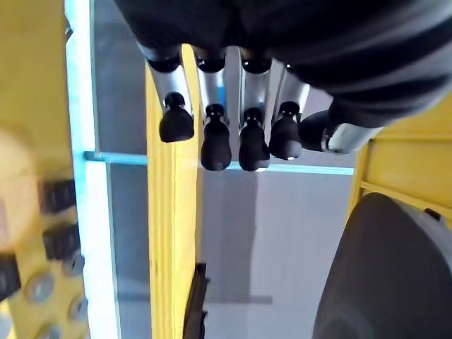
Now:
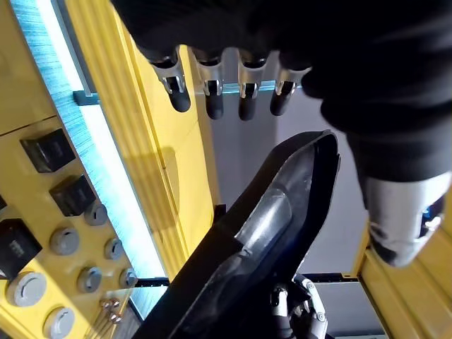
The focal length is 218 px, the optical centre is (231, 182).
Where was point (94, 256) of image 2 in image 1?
[58, 312]
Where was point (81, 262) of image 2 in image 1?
[45, 316]
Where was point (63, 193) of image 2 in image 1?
[55, 237]
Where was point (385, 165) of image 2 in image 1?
moved
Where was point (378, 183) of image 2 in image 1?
moved
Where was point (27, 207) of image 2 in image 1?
[20, 244]
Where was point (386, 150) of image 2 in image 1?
moved
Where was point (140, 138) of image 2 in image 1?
[153, 191]
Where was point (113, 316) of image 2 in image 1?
out of view
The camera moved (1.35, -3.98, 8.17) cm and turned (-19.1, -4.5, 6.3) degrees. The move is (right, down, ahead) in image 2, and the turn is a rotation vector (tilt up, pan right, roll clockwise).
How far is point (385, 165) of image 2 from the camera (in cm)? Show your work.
Same point in image 1: it moved, so can't triangulate
Depth ≈ 11.4 cm
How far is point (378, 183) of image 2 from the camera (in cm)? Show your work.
Same point in image 1: it moved, so can't triangulate
Depth ≈ 12.5 cm
